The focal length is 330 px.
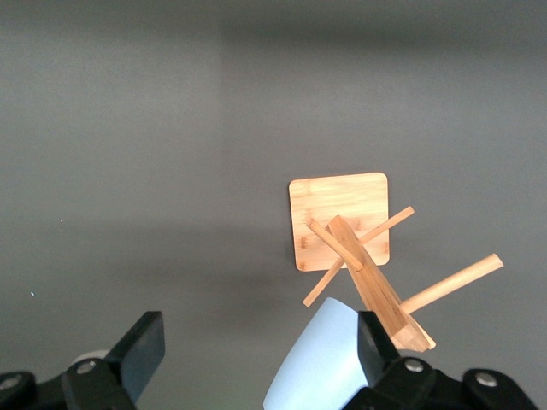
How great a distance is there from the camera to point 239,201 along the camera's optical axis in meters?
0.56

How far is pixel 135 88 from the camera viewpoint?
1.750ft

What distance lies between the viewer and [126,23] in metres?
0.52

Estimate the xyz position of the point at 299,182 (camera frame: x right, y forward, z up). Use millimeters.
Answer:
(39, 546, 39)

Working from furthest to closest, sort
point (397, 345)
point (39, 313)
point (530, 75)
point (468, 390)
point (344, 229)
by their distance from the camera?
point (39, 313) → point (530, 75) → point (344, 229) → point (397, 345) → point (468, 390)

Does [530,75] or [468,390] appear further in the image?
[530,75]

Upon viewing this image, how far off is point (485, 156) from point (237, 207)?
422 millimetres

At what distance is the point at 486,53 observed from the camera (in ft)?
1.69

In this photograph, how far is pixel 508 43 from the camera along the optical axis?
51.0 cm

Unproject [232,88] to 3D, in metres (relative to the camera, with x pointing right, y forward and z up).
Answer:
(-0.069, 0.531, 0.190)

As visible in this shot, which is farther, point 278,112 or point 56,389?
point 278,112

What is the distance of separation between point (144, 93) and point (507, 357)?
31.54 inches

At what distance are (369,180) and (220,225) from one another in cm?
26.2

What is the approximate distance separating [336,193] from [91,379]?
481 mm

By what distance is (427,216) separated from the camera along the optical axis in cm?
56.5

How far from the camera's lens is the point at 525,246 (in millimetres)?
572

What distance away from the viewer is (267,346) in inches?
24.29

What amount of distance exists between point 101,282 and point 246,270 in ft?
0.88

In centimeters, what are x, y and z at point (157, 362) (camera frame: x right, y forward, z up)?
(-5.1, 14.2, -6.7)

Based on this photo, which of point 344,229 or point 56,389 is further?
point 344,229

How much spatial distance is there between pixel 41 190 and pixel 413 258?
65.9 centimetres

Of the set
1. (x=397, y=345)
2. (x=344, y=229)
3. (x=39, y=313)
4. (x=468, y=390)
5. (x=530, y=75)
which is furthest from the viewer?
(x=39, y=313)

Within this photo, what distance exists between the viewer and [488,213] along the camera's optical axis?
0.56 m
